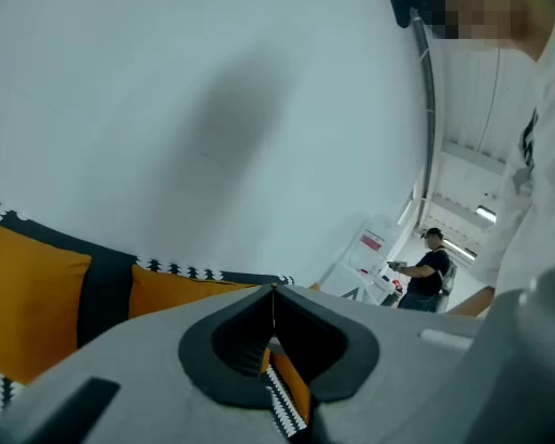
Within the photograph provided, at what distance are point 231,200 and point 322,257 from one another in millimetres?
830

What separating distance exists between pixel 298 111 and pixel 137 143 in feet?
1.623

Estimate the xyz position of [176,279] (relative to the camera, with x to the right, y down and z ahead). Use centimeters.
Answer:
(-29.2, 17.3, 42.5)

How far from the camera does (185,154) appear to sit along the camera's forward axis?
0.372m

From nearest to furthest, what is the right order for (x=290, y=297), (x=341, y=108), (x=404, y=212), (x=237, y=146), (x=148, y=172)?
(x=290, y=297) < (x=148, y=172) < (x=237, y=146) < (x=341, y=108) < (x=404, y=212)

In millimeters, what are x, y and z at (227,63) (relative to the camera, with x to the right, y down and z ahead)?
(-129, -409, 302)

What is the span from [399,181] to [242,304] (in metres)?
1.941

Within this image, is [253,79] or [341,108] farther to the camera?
[341,108]

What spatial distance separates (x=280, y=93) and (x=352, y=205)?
838mm

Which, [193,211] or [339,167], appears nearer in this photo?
[193,211]

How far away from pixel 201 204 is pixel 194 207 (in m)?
0.022

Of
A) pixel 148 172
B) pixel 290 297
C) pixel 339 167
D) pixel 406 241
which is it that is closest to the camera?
pixel 290 297

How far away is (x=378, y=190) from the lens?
120.3 cm

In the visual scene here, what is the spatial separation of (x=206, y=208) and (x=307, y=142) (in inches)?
17.31

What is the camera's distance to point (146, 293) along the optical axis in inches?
13.15

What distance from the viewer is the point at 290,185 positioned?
63.3 centimetres

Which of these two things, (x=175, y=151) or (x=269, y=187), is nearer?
(x=175, y=151)

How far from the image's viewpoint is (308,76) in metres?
0.435

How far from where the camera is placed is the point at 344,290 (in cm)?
118.7

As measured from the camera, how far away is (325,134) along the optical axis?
1.988 feet

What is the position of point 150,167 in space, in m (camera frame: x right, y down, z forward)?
(-0.321, -0.131, 0.336)

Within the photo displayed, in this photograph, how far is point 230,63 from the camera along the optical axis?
1.005 feet

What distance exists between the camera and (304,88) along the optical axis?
0.452 metres
